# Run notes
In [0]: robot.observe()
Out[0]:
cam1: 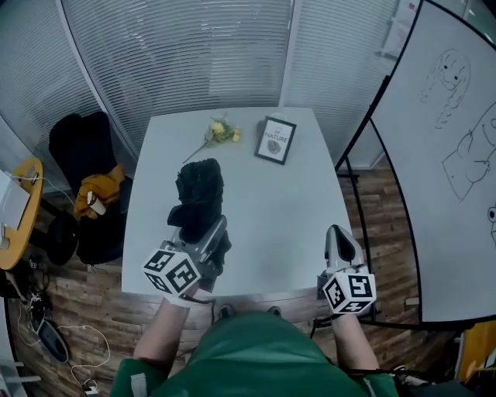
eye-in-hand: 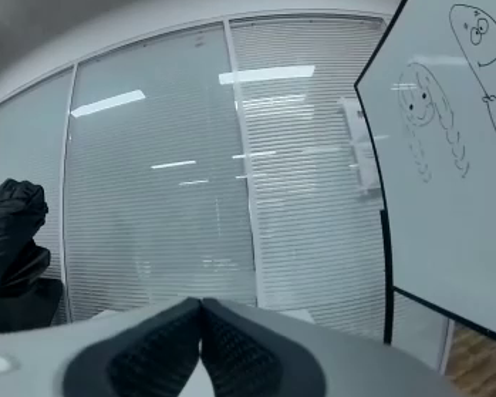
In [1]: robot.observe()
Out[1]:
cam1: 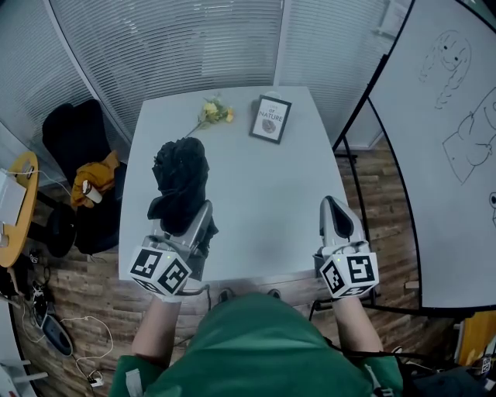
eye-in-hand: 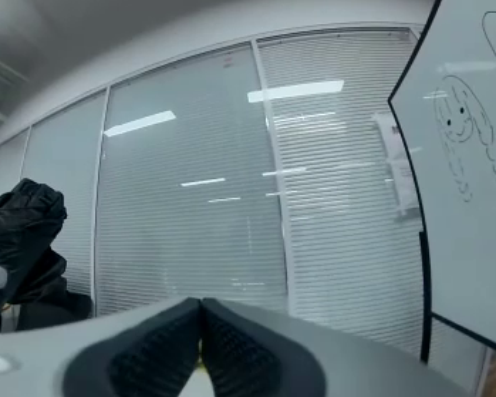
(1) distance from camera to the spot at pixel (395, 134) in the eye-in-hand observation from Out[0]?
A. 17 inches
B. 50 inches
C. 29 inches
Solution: C.
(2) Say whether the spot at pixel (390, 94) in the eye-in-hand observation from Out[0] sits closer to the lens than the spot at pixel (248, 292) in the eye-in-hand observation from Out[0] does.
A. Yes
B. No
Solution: A.
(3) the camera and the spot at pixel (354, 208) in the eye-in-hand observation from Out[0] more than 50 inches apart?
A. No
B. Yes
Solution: A.
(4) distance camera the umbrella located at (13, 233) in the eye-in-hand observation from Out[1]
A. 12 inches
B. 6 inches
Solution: B.
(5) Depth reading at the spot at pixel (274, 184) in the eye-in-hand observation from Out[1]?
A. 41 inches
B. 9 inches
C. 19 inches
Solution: A.
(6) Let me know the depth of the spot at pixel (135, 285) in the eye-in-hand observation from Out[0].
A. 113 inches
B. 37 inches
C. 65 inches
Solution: B.
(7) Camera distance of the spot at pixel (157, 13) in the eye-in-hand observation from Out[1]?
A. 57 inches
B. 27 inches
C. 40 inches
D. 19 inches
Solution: A.
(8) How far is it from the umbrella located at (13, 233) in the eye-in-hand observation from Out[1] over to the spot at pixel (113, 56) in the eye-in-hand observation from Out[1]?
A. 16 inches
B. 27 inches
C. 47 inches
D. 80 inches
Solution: D.
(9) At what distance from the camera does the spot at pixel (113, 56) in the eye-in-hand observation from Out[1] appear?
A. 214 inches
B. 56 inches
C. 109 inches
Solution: B.
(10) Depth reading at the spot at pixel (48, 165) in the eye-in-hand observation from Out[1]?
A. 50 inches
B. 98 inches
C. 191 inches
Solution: A.
